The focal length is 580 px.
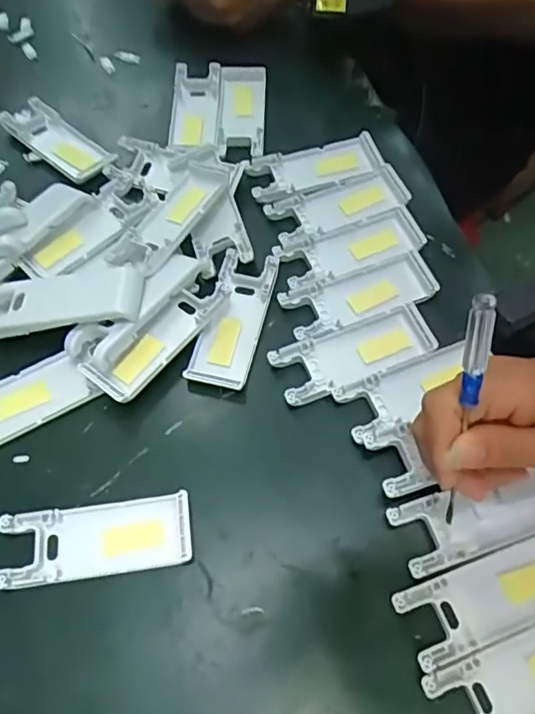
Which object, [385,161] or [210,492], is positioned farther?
[385,161]

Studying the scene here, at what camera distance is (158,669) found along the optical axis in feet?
0.990

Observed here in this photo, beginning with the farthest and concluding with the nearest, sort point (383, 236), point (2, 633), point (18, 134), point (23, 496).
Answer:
point (18, 134)
point (383, 236)
point (23, 496)
point (2, 633)

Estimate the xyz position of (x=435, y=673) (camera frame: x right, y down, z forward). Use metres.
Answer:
(0.084, 0.159, 0.289)

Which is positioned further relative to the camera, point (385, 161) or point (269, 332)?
point (385, 161)

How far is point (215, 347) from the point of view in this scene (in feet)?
1.266

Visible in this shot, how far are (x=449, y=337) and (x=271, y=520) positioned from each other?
16.5 cm

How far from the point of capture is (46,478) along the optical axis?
351mm

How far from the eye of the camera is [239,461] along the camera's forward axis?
0.356 meters

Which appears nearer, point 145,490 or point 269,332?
point 145,490

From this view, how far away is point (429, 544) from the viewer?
0.325 m

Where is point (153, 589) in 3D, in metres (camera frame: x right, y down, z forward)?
(-0.063, 0.128, 0.319)

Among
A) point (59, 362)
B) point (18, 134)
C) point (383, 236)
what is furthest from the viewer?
point (18, 134)

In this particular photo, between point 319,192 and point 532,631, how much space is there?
1.057ft

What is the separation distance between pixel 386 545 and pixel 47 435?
21.7 centimetres

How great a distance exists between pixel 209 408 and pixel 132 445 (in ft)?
0.172

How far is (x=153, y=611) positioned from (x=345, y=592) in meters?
0.105

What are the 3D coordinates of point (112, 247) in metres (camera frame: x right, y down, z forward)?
(-0.108, -0.076, 0.407)

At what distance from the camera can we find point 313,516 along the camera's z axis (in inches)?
13.38

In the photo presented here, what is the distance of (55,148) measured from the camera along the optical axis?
477 mm

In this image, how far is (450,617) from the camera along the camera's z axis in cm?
30.8

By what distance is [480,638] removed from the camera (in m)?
0.302

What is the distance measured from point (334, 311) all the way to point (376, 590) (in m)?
0.180
